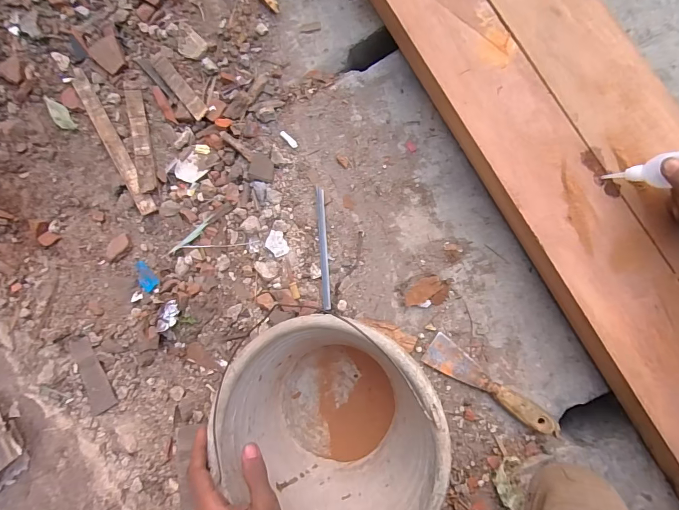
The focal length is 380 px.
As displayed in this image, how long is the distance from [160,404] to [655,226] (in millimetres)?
691

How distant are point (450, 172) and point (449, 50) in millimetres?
158

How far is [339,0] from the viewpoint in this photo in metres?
0.594

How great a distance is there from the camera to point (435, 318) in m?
0.547

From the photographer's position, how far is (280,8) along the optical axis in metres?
0.611

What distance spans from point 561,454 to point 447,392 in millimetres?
161

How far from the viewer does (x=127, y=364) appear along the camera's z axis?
57.5 cm

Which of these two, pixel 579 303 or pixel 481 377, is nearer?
pixel 579 303

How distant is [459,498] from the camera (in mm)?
519

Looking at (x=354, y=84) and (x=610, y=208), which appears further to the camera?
(x=354, y=84)

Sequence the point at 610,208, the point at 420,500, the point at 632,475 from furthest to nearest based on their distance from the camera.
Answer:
1. the point at 632,475
2. the point at 610,208
3. the point at 420,500

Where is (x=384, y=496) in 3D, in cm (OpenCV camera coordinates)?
(5.3, 28.5, 44.7)

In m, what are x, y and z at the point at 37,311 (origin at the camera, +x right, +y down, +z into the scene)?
(-0.471, 0.088, 0.592)

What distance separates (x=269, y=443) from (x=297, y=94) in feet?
1.680

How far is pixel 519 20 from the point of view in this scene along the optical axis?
47.2 centimetres

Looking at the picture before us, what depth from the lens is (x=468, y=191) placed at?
545 mm

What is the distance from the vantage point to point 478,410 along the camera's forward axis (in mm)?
528

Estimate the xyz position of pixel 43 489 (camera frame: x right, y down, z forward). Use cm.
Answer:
(-42.2, 33.3, 54.0)

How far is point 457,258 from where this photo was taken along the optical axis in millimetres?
545

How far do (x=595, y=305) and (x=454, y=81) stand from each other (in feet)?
1.043

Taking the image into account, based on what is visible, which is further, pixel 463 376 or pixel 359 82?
pixel 359 82

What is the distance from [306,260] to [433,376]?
9.83 inches

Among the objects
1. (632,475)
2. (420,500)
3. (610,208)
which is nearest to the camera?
(420,500)
